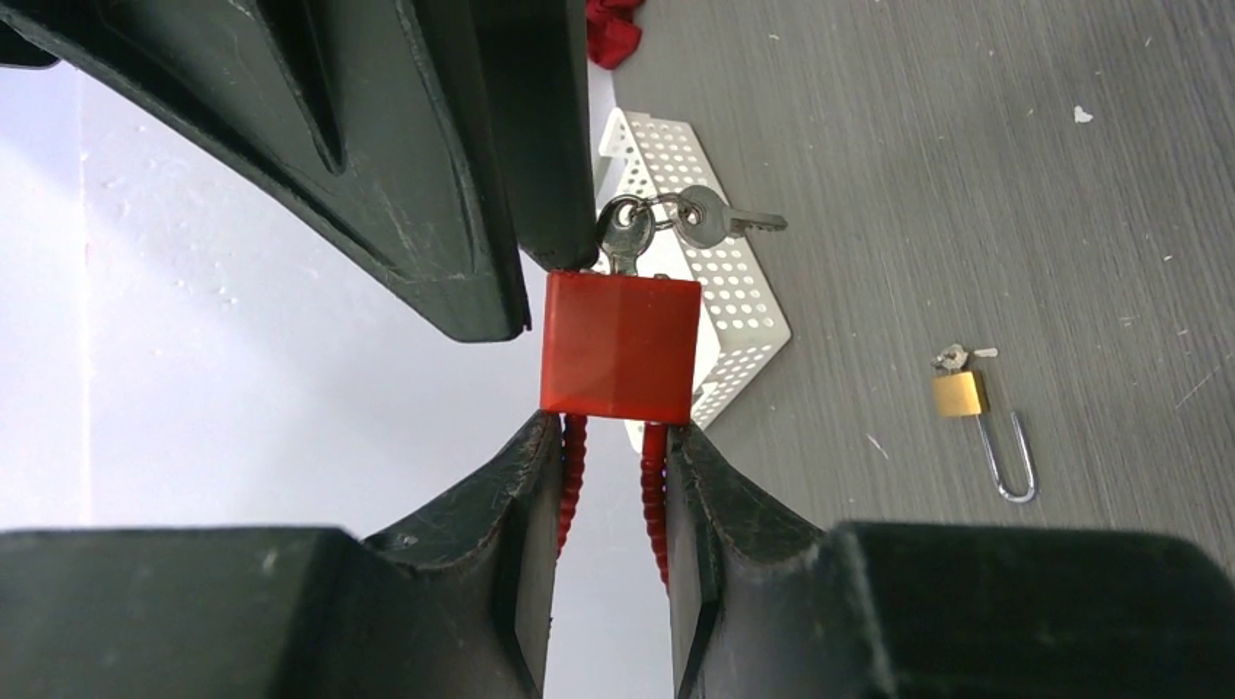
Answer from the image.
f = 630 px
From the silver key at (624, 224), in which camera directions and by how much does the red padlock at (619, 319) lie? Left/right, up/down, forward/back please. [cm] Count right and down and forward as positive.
-0.1, +2.3, -1.8
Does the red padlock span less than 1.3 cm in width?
No
